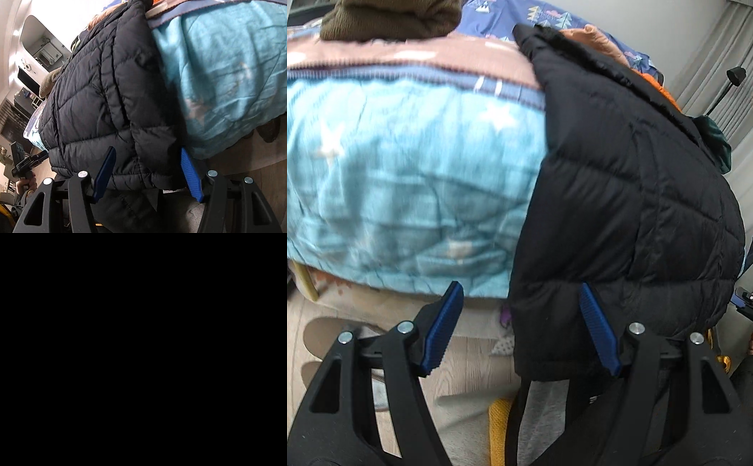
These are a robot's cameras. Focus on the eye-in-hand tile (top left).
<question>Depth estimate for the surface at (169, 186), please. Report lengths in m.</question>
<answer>0.123</answer>
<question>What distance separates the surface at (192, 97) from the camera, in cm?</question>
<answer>10.9</answer>
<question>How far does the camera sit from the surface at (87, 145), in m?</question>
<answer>0.174</answer>
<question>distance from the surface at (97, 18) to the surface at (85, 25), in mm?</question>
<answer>1507</answer>
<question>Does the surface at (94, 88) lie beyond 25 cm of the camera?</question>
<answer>nope</answer>
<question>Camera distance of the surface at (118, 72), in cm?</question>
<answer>12.2</answer>
